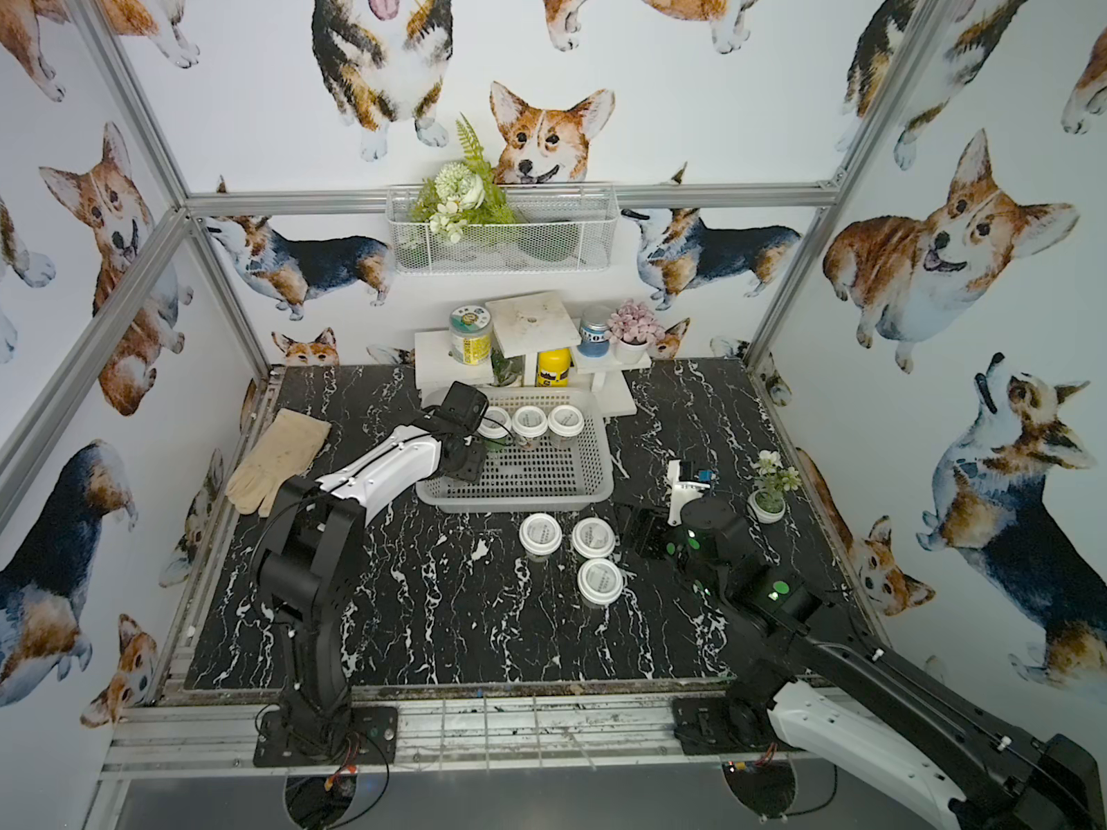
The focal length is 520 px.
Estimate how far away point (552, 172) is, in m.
0.93
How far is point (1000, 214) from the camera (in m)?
0.68
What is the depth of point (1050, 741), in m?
0.43
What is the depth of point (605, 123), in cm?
87.1
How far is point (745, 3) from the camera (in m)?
0.75
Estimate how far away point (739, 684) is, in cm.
68.1
